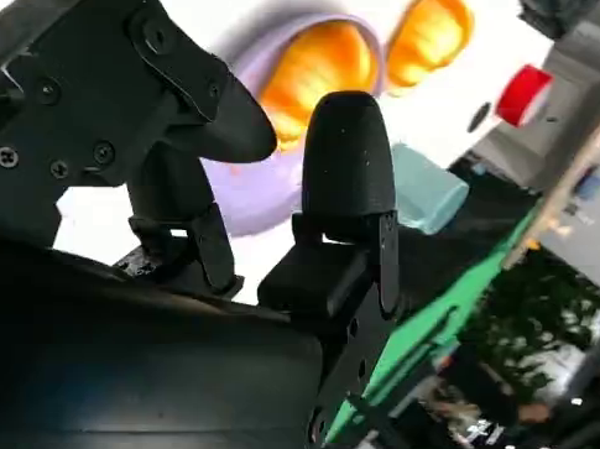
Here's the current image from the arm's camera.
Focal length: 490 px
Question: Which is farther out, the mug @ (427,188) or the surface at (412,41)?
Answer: mug @ (427,188)

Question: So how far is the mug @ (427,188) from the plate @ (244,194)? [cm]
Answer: 26

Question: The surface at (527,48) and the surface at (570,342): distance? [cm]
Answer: 353

